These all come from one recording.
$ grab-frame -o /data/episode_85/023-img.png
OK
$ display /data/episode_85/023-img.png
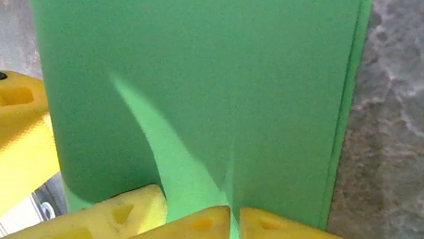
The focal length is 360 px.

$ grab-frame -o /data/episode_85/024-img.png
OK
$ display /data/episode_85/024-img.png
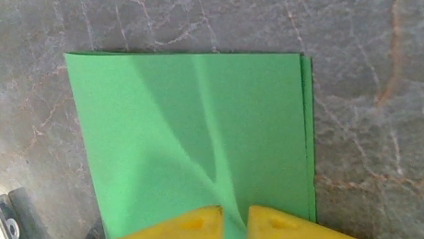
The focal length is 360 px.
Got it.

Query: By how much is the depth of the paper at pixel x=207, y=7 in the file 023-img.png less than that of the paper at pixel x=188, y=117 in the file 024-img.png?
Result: 2.3 cm
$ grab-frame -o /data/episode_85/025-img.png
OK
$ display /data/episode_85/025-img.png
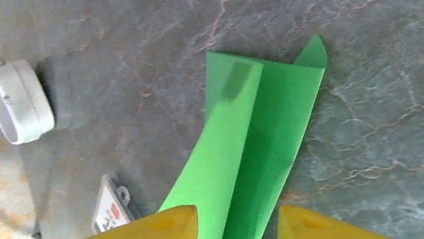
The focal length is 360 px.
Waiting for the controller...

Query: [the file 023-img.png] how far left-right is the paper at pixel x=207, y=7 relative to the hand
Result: left by 0.7 cm
